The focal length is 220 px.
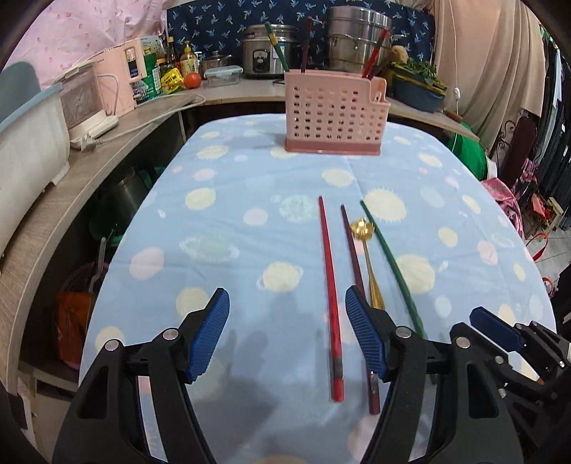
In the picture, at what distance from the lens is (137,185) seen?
1.613 ft

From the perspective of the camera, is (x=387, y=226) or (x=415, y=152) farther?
(x=415, y=152)

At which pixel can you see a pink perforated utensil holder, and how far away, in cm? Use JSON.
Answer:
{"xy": [332, 112], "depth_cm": 32.4}

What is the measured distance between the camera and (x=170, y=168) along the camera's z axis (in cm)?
35.4

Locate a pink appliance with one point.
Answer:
[117, 79]

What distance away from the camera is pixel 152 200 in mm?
292

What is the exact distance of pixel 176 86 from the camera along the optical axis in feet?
2.24

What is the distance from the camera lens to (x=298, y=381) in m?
0.14

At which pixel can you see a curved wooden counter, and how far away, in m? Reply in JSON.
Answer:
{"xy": [117, 143], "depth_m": 0.303}

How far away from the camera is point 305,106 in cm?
31.7

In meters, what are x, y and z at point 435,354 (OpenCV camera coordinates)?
(0.058, 0.048, 0.061)

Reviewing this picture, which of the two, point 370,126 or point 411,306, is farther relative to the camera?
point 370,126

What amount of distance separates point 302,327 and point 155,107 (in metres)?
0.63

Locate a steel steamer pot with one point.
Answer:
(357,36)

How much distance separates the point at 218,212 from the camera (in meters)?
0.27

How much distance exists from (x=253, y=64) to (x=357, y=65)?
1.337ft

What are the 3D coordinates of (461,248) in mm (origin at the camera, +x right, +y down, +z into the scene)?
(238, 24, 227)

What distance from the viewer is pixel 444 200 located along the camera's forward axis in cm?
29.3

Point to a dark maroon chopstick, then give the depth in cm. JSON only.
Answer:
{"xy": [353, 257], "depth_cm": 22.4}

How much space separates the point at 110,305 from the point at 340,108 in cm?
42.9

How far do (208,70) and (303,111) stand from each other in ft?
2.25

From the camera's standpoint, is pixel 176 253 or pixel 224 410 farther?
pixel 176 253

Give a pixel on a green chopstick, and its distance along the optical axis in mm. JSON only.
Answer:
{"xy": [392, 263], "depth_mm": 215}
